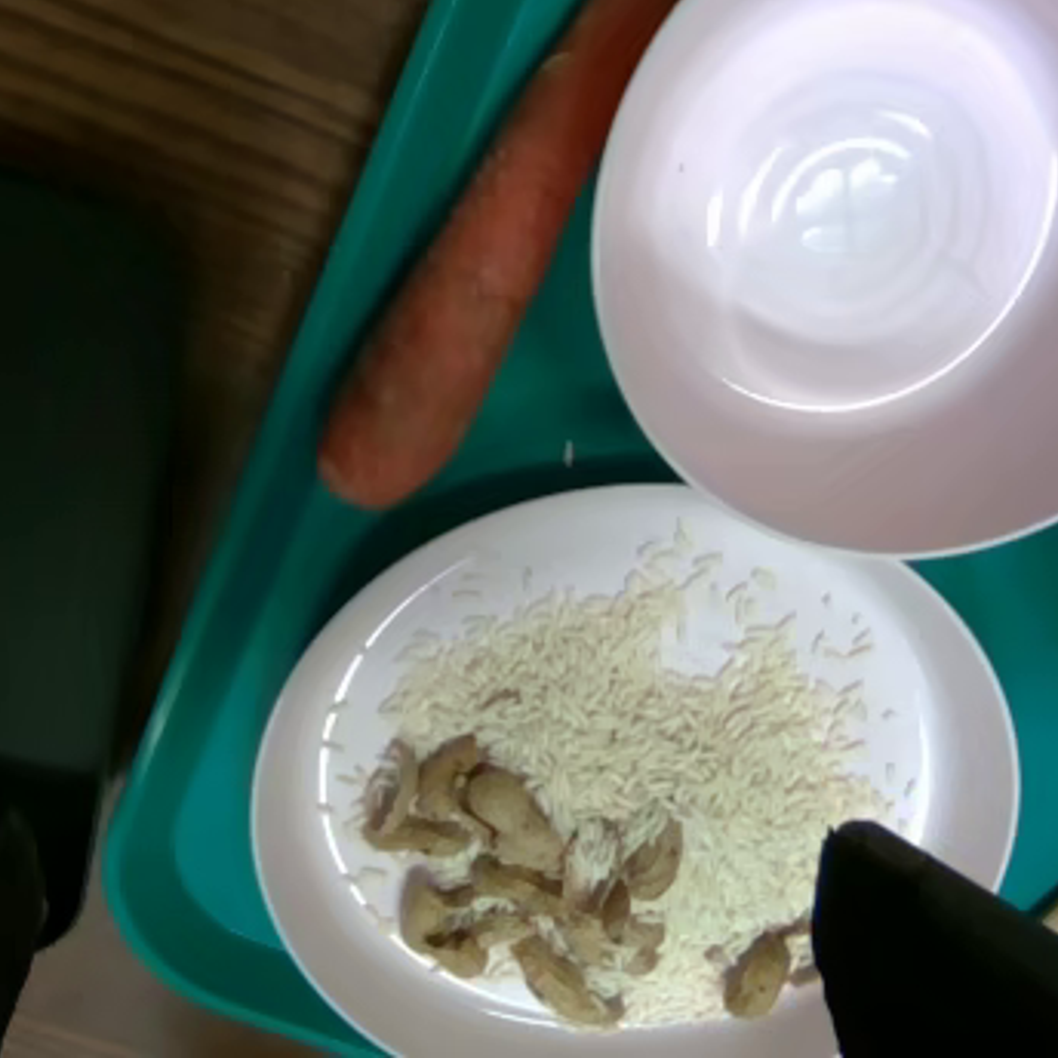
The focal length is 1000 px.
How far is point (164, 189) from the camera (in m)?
0.219
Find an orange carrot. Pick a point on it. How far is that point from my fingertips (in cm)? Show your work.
Where the fingertips would meet: pixel (420, 859), depth ≈ 9.5 cm
Orange carrot: pixel (410, 398), depth ≈ 20.2 cm
Ahead = object depth - fingertip depth = 20.2 - 9.5 = 10.7 cm
Right of the fingertips ≈ -0.3 cm
Down from the fingertips ≈ -5.6 cm
Straight-line distance = sqrt(ahead^2 + right^2 + down^2) = sqrt(10.7^2 + (-0.3)^2 + (-5.6)^2) = 12.1 cm
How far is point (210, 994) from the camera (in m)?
0.274
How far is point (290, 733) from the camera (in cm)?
24.4
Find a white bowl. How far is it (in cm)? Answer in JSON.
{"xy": [958, 176], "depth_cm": 20.8}
